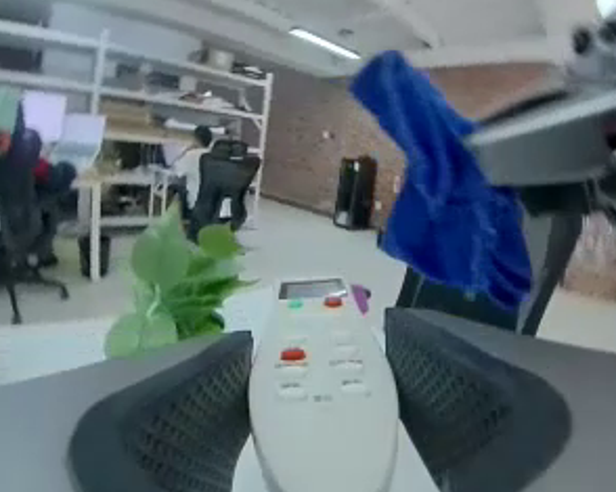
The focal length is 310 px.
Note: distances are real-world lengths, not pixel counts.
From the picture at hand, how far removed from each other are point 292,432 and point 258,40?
461.0 centimetres

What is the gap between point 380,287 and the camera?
2783 millimetres

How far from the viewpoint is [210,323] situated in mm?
369

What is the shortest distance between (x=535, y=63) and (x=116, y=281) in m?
4.799

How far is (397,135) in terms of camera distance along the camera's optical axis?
0.470ft

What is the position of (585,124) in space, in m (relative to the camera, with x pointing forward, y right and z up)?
(0.102, 0.121, 0.045)

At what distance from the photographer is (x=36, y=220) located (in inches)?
53.71

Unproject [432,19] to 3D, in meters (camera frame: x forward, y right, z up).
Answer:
(3.057, 1.575, 2.723)

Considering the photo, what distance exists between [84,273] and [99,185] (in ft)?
2.108

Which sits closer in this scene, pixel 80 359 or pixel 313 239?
pixel 80 359

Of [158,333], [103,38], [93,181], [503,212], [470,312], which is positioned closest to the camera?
[503,212]

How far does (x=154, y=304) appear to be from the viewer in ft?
0.925

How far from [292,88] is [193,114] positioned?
2.763m

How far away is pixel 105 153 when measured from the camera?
288.4 centimetres

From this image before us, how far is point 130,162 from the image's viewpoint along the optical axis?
3.167 m

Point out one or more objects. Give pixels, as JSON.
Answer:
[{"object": "remote control", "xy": [327, 451]}]

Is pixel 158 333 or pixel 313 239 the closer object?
pixel 158 333

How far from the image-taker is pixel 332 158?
505.2cm
